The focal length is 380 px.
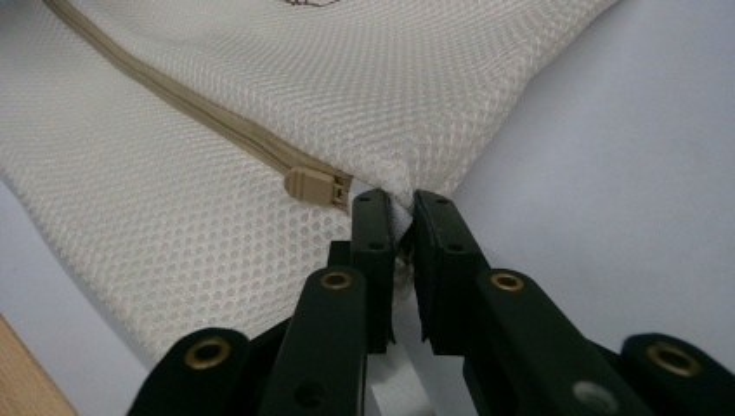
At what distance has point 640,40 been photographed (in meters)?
0.172

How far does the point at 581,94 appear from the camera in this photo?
15.8cm

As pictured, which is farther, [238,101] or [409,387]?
[238,101]

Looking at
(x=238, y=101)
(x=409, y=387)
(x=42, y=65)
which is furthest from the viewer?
(x=42, y=65)

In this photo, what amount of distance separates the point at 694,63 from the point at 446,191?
0.133 m

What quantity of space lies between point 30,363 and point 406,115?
156mm

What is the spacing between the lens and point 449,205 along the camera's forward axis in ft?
0.319

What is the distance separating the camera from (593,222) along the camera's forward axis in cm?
12.8

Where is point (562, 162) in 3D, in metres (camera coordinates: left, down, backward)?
(-0.074, -0.017, -0.142)

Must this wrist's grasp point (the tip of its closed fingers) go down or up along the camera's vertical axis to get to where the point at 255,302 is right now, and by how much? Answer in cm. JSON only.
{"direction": "down", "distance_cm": 2.2}

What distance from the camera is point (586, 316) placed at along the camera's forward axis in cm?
11.3

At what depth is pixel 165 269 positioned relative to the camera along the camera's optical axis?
5.03 inches

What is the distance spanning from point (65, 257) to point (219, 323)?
80 millimetres

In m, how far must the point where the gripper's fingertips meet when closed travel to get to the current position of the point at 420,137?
0.036

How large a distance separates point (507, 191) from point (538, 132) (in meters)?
0.032

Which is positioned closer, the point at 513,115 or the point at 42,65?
the point at 513,115

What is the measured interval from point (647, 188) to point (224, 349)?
0.146 metres

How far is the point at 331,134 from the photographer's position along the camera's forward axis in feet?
0.449

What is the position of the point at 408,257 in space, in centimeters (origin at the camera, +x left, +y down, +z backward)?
(-1.1, 1.4, -10.4)

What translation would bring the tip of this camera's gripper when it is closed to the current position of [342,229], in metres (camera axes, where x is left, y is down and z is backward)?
(0.017, 0.001, -0.012)

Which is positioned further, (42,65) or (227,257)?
(42,65)

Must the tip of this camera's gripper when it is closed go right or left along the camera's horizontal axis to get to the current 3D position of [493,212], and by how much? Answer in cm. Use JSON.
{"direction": "right", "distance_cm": 3.6}

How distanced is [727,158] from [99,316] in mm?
223

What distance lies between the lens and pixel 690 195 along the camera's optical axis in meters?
0.130

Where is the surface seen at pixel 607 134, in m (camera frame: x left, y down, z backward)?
(-0.094, -0.029, -0.147)

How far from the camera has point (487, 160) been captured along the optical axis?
13.8 cm

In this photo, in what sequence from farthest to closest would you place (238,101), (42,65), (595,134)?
(42,65) > (238,101) > (595,134)
